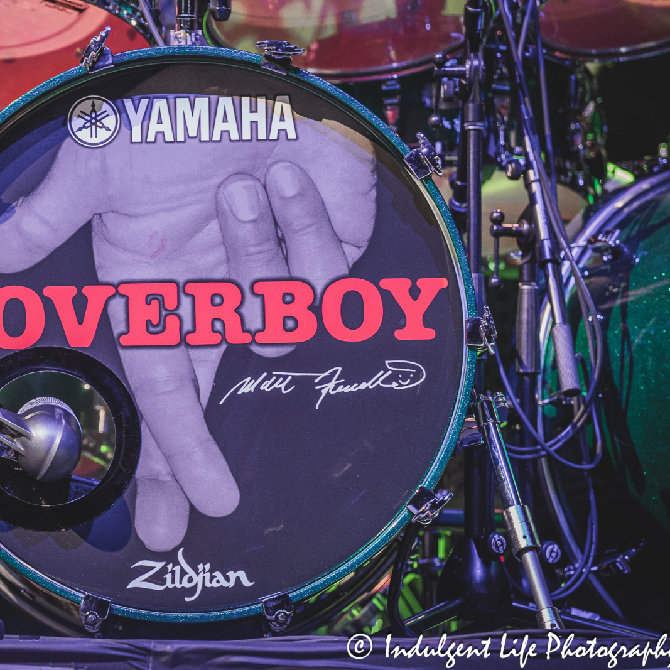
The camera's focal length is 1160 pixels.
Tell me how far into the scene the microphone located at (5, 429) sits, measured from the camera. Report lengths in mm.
Depth: 1010 millimetres.
